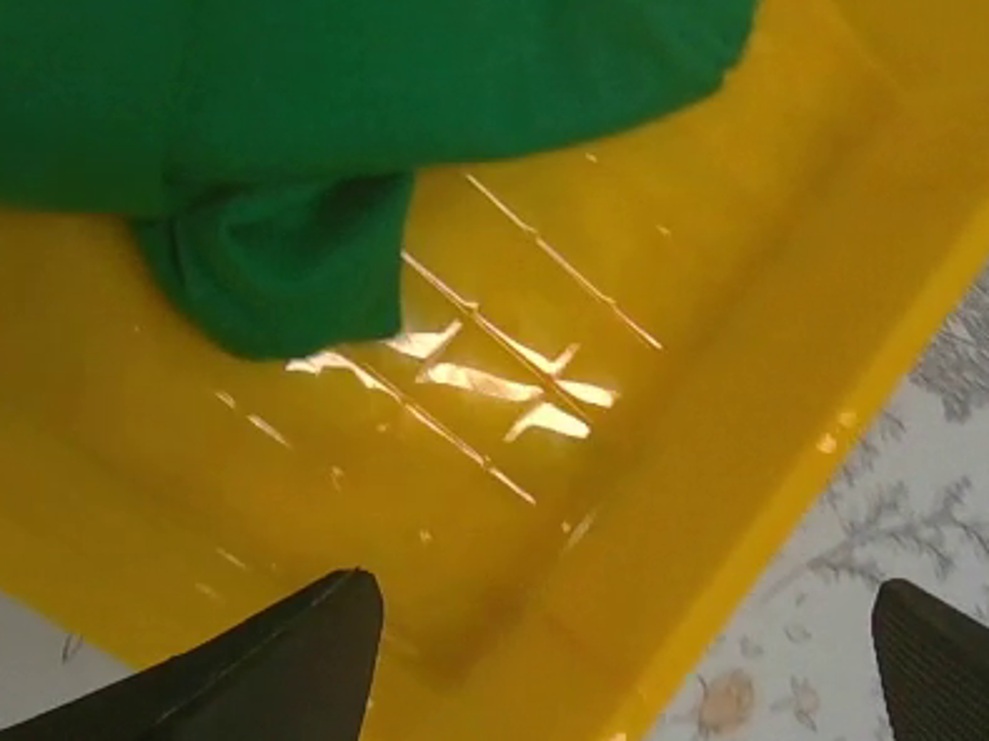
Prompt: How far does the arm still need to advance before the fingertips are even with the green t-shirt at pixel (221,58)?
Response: Depth-wise, along the approach, the green t-shirt at pixel (221,58) lies in front of the fingers by 8.6 cm.

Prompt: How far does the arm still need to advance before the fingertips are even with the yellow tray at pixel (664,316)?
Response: Depth-wise, along the approach, the yellow tray at pixel (664,316) lies in front of the fingers by 12.4 cm.

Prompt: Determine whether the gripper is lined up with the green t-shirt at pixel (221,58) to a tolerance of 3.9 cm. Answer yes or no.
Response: no

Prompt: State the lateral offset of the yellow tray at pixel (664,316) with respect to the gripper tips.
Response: The sideways correction needed to align the end effector with the yellow tray at pixel (664,316) is 1.1 cm right.

